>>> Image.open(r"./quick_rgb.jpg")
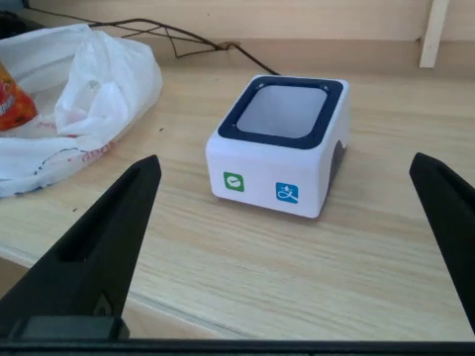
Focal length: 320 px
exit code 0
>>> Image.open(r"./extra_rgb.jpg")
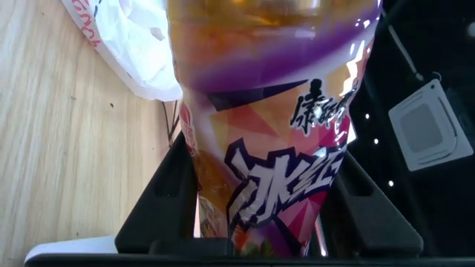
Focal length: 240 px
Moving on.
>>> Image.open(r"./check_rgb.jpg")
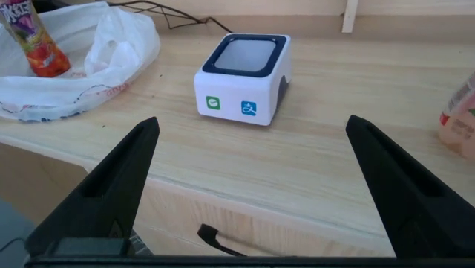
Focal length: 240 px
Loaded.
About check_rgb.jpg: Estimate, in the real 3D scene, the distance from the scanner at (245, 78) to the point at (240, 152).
Roughly 8.3 cm in a straight line.
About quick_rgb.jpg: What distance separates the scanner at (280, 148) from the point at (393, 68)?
Around 29.4 cm.
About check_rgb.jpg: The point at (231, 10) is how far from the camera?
It's about 61.6 cm away.
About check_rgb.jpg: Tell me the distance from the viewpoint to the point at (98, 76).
It's about 41.6 cm away.
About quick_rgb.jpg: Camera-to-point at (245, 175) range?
The camera is 26.3 cm from the point at (245, 175).
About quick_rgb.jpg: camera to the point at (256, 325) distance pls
Estimated at 21.1 cm.
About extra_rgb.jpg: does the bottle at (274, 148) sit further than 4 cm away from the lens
yes
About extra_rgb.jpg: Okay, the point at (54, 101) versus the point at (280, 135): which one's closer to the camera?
The point at (280, 135), I think.
